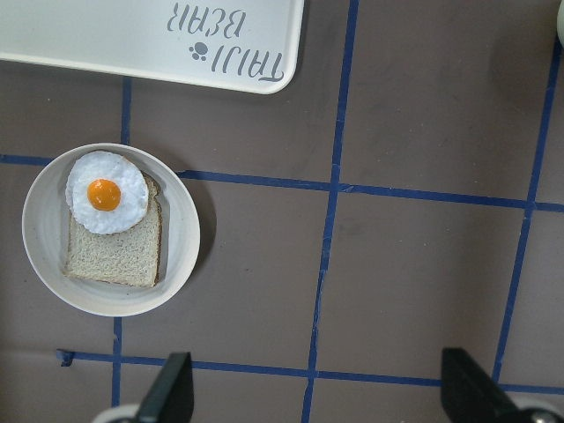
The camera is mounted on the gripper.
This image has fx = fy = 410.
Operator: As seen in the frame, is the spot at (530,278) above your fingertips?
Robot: Yes.
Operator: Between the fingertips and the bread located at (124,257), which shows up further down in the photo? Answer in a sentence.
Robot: The fingertips are further down in the photo.
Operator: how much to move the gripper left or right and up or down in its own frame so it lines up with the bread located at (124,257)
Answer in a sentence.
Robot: Go 19.6 cm left and 3.0 cm down.
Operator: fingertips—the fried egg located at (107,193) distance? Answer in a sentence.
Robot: The gap is 35.9 cm.
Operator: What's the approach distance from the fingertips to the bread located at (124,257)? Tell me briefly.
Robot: About 30.9 cm, forward only.
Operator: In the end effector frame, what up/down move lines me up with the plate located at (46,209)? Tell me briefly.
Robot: Around 2.6 cm up, I think.
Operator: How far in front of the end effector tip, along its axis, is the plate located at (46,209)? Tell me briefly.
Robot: 30.9 cm.
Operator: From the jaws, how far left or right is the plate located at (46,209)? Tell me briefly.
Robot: Approximately 28.3 cm left.
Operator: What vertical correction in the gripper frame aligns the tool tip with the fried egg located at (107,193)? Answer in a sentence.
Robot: Move the gripper 4.5 cm up.
